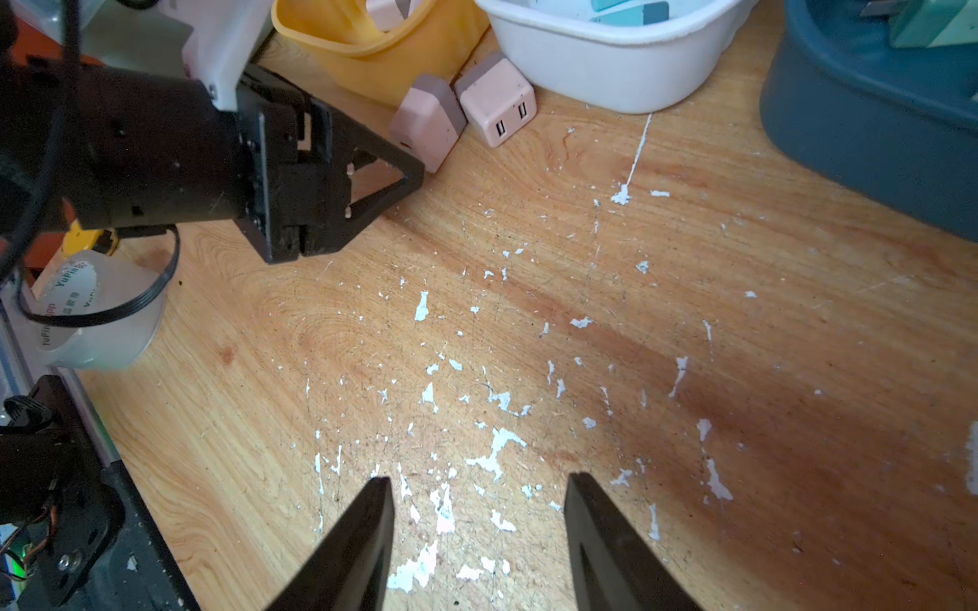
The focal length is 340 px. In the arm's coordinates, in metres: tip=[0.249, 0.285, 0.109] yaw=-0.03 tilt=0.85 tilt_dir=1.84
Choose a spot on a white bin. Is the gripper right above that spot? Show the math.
White bin: at (623, 68)
Spot straight below the gripper: (538, 462)
Error right in the image: about 0.062 m
Error up in the image: about 0.183 m
Image right, in the arm's axes = (cos(yaw), sin(yaw)) = (cos(-0.03), sin(-0.03)) = (1.000, -0.030)
Image up, in the arm's axes = (-sin(yaw), cos(yaw)) = (0.030, 1.000)
Move = error right * image right + error up * image up = 0.062 * (1.000, -0.030) + 0.183 * (0.030, 1.000) = (0.067, 0.181) m
New position = tip + move = (0.249, 0.285) + (0.067, 0.181) = (0.316, 0.466) m
Length of the move = sqrt(0.067^2 + 0.181^2) = 0.193 m
Lined up (within 0.02 m)? 0.193 >= 0.02, so no
